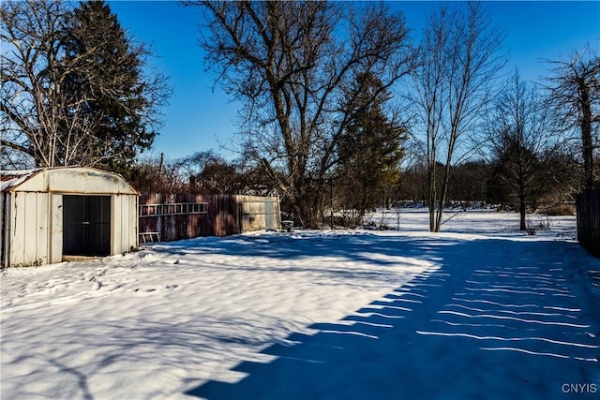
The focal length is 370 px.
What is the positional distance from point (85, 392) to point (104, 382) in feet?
0.54

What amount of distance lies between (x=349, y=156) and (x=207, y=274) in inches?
529

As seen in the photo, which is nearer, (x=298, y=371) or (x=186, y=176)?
(x=298, y=371)

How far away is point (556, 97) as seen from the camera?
8164 mm

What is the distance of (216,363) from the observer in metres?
3.34

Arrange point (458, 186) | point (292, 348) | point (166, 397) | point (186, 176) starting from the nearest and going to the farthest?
point (166, 397), point (292, 348), point (186, 176), point (458, 186)

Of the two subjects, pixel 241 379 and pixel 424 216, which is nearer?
pixel 241 379

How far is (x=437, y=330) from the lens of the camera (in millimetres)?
4293

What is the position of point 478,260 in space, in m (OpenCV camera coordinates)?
(4.36, 1.49, 9.09)

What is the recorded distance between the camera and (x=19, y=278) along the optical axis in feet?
23.5

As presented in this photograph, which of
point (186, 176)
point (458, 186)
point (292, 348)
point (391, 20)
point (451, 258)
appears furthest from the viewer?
point (458, 186)

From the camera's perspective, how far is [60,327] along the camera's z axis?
439 centimetres

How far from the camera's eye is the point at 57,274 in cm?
756

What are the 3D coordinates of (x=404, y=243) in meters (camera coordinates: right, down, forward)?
(3.50, 1.45, 12.48)

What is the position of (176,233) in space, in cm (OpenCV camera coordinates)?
(-482, 132, 1455)

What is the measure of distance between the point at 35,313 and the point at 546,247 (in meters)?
12.3

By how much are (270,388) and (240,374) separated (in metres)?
0.34

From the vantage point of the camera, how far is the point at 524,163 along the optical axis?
21641mm

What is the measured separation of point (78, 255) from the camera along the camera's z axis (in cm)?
1038

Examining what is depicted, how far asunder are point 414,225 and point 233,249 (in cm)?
1679

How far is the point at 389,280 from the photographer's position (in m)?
6.95

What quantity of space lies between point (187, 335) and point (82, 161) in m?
16.7

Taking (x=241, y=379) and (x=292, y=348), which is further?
(x=292, y=348)
